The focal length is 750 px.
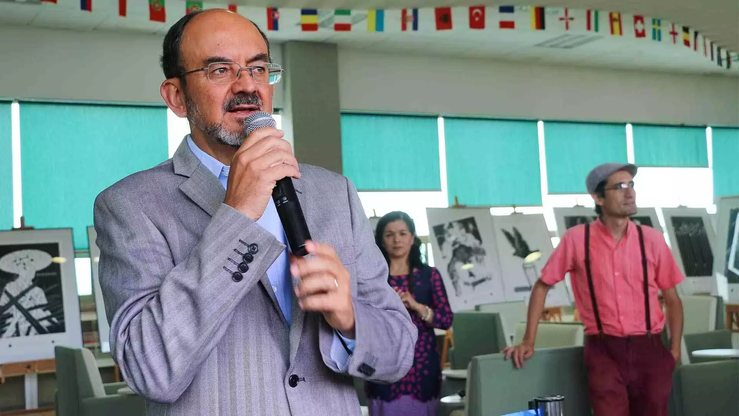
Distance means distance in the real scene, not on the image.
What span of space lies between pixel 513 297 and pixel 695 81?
17.6ft

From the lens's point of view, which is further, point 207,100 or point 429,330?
point 429,330

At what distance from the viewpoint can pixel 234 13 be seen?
4.09ft

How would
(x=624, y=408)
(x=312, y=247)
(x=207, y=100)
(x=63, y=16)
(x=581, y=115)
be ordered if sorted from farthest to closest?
(x=581, y=115)
(x=63, y=16)
(x=624, y=408)
(x=207, y=100)
(x=312, y=247)

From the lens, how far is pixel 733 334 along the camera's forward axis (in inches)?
273

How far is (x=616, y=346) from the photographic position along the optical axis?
3801 millimetres

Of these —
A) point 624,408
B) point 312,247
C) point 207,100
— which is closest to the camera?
point 312,247

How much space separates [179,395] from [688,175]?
1211cm

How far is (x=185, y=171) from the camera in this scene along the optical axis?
1.19 meters

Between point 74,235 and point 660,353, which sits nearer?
point 660,353

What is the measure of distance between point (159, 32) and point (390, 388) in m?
5.87

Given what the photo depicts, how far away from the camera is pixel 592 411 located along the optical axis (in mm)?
4359

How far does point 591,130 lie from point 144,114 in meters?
6.45

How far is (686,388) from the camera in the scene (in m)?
4.38

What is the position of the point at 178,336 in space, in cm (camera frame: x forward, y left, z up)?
(98, 25, -17)

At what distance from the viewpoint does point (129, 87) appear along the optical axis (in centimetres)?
850

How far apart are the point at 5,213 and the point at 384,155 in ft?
15.0

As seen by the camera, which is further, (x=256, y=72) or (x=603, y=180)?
(x=603, y=180)

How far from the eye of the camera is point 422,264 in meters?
4.73

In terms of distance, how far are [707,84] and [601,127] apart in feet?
7.58

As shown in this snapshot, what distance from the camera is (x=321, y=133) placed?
9.20 meters

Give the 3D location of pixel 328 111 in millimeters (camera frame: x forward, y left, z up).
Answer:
(9289, 500, 1192)

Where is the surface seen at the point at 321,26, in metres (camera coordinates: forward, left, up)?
(8.50, 0.54, 2.04)
